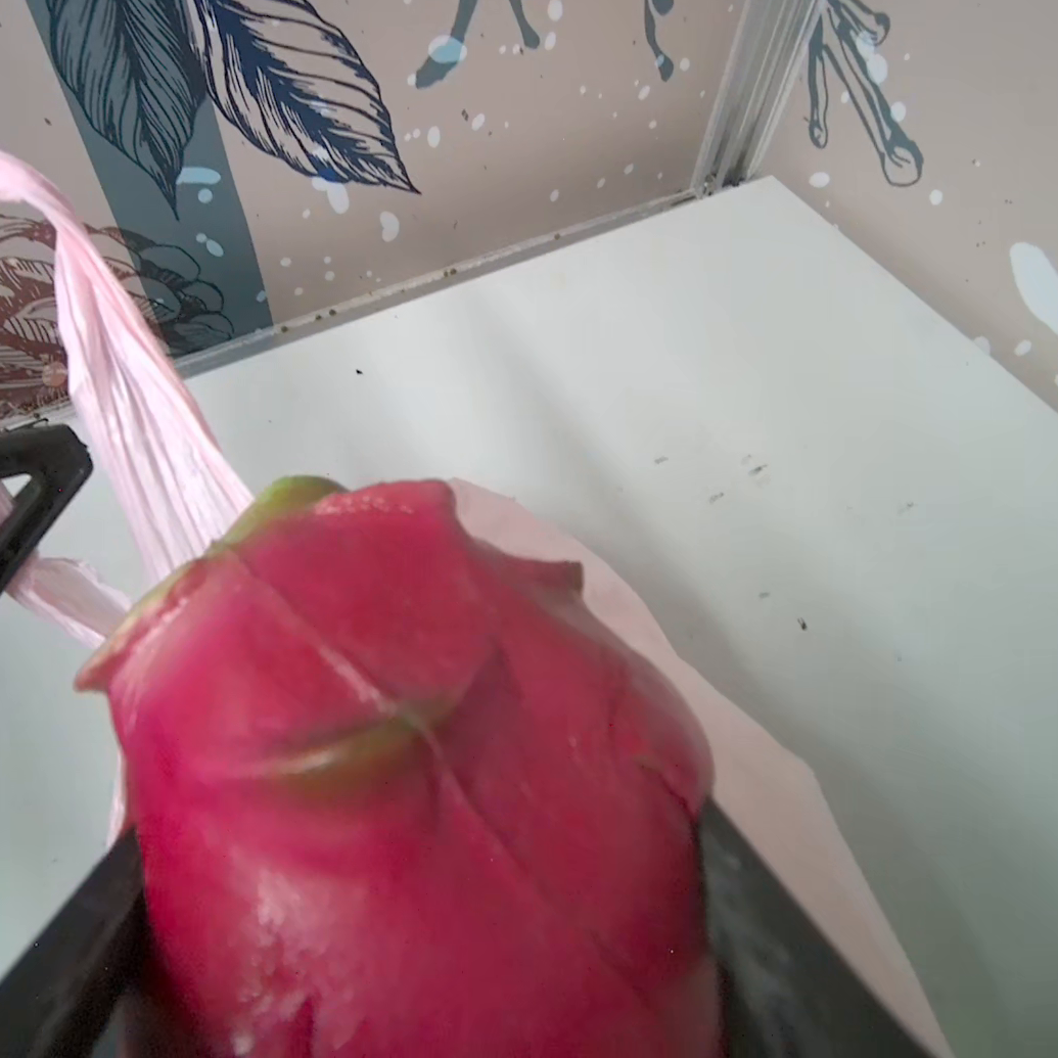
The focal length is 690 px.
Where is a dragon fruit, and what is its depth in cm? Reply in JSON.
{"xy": [418, 770], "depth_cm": 7.1}
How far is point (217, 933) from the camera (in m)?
0.07
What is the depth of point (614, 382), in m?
0.49
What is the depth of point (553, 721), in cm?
8.0
